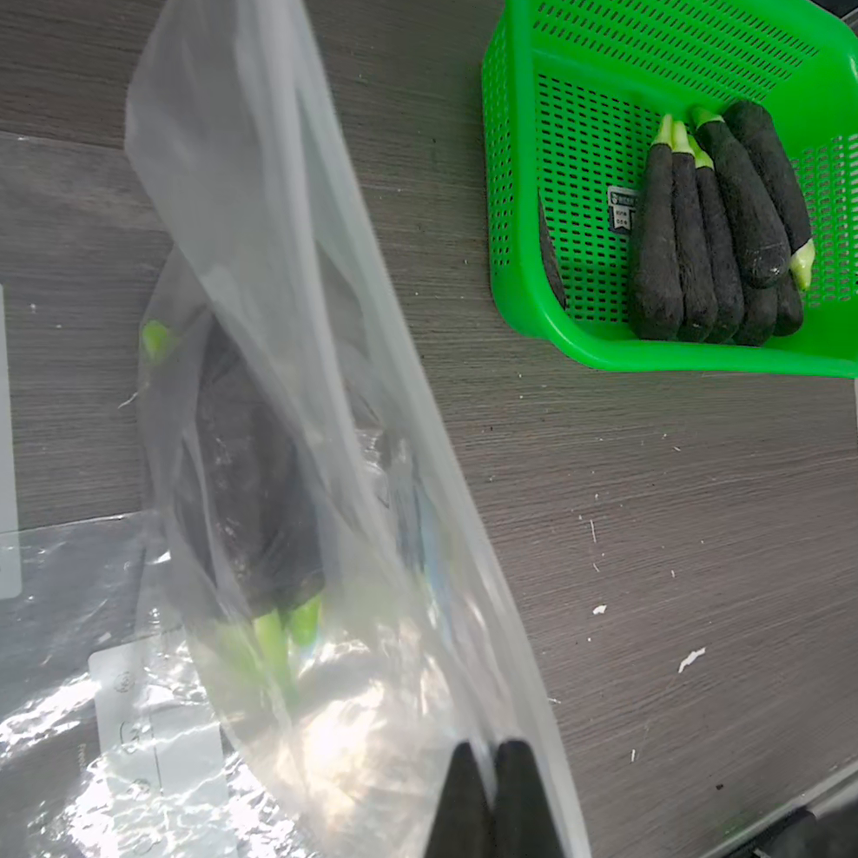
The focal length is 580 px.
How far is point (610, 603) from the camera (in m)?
0.451
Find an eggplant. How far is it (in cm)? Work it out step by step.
Position in the image: (752, 128)
Edges: (740, 100), (812, 264)
Span in the image = √((812 - 740)² + (264 - 100)²) = 179 px
True span ≈ 14.2 cm
Depth = focal length × true span / span in the image = 580 × 14.2 / 179 = 46.0 cm
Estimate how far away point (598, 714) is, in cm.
44.0
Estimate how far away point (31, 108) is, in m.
0.281
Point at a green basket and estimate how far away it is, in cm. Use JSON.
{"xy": [642, 33], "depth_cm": 41.4}
